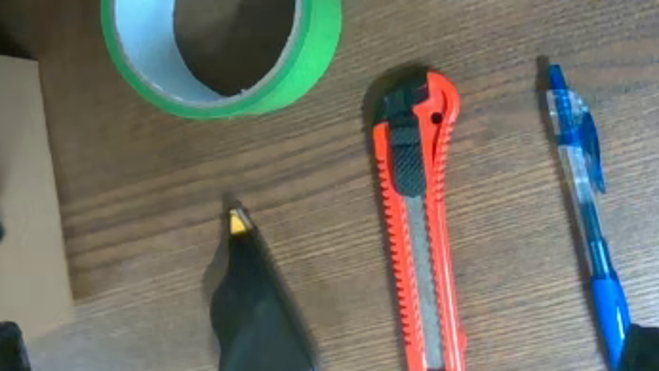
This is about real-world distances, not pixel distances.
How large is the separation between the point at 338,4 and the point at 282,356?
0.159 meters

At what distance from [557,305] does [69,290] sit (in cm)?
23.8

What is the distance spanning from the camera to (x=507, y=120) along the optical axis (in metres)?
0.262

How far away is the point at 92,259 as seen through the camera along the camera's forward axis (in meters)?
0.320

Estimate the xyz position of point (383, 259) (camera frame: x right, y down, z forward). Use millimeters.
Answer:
(25, 33, 283)

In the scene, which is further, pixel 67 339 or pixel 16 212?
pixel 67 339

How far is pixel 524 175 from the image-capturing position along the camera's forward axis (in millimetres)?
263

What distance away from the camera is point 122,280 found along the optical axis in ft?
1.041

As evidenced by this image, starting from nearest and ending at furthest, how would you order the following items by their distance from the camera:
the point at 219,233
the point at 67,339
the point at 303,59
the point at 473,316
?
the point at 303,59 < the point at 473,316 < the point at 219,233 < the point at 67,339

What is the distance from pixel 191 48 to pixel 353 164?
95 mm

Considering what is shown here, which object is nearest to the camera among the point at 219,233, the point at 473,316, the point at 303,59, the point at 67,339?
the point at 303,59

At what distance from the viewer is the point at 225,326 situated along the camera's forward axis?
290 millimetres

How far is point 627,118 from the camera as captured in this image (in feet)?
0.821

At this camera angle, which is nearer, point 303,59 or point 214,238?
point 303,59

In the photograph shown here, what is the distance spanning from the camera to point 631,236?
0.257m

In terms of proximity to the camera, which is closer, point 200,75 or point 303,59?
point 303,59

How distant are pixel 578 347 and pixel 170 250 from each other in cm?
19.2

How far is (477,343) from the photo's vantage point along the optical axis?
10.99 inches

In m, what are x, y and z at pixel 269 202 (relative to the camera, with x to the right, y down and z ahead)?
(-0.028, 0.007, 0.293)

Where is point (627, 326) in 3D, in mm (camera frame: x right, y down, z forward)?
(121, 57, 256)

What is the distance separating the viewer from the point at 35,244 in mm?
303

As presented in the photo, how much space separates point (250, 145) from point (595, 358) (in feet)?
0.581

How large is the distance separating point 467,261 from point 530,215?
0.034m
